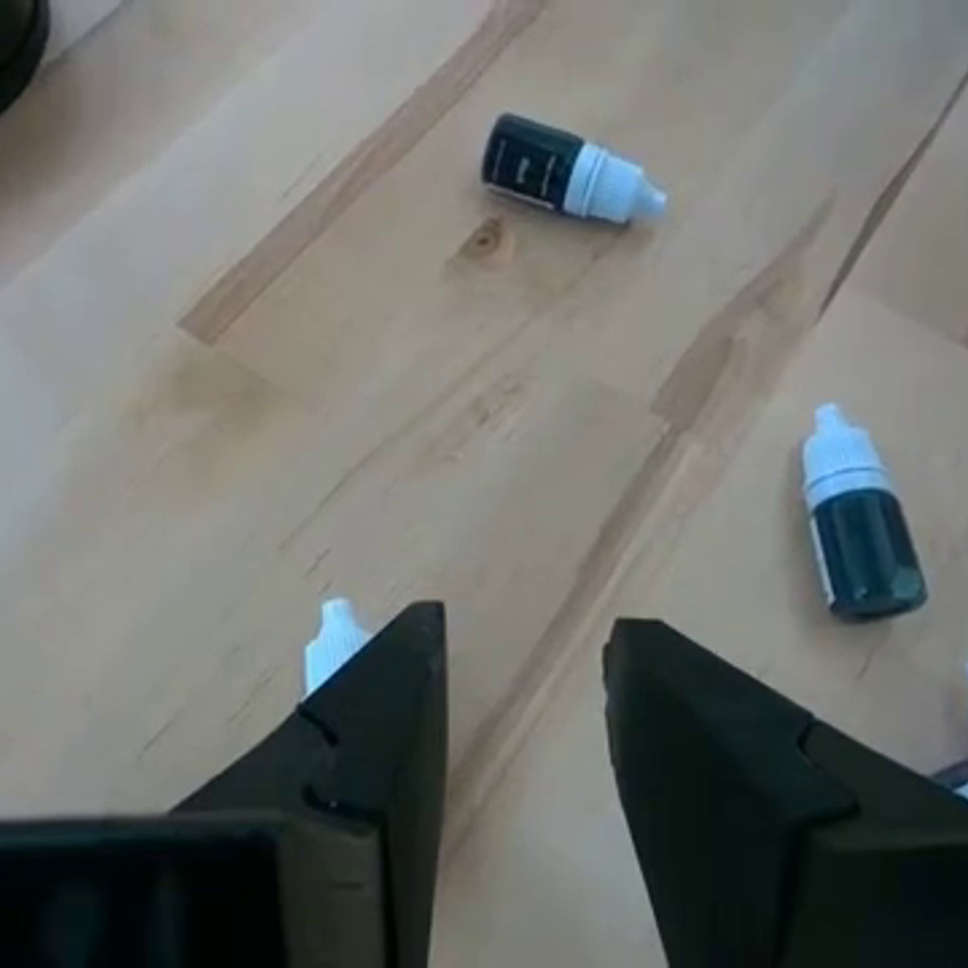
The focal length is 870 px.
The gripper should point straight at the small vial located at (552, 170). How far must it move in each in-plane direction? A rough figure will do.
Right: 0.01 m / up: 0.06 m
Tell me the along-axis distance from the gripper's tips to the small vial located at (552, 170). A rough figure will do.
0.14 m
